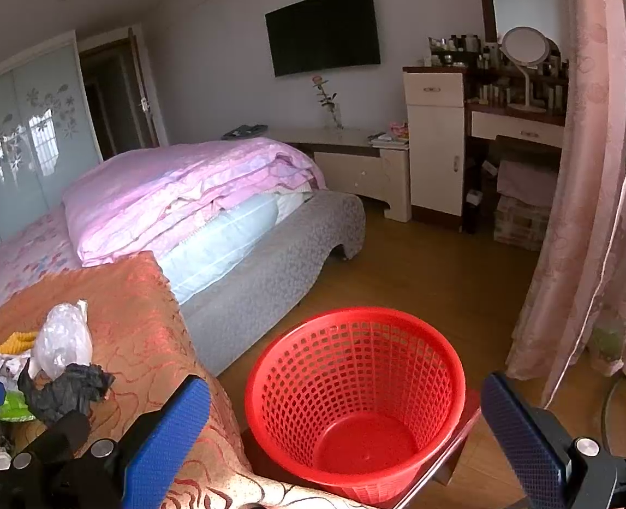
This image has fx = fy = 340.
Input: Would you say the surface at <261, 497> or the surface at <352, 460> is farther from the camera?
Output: The surface at <352, 460>.
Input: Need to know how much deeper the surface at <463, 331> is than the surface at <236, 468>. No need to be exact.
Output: ~82cm.
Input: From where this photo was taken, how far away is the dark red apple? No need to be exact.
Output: There isn't a dark red apple in this view.
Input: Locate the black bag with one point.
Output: <68, 390>
